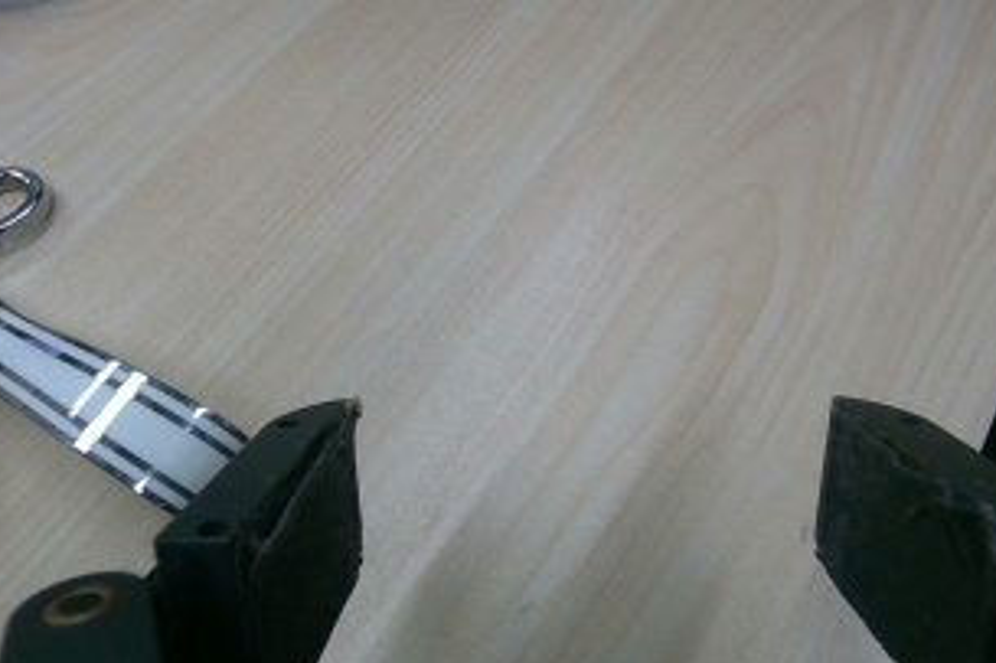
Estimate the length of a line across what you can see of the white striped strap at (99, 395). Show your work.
True size ≈ 1.6 cm
Endpoints: (70, 445), (119, 363)
Size in the image = √((119 - 70)² + (445 - 363)²) = 96 px
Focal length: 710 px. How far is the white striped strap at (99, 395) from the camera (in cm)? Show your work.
Depth = focal length · true size / size in the image = 710 · 1.6 / 96 = 11.8 cm
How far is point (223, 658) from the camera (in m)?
0.066
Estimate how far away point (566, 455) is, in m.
0.137
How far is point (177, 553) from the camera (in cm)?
6.4
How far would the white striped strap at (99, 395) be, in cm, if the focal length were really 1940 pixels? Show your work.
Depth = focal length · true size / size in the image = 1940 · 1.6 / 96 = 32.3 cm
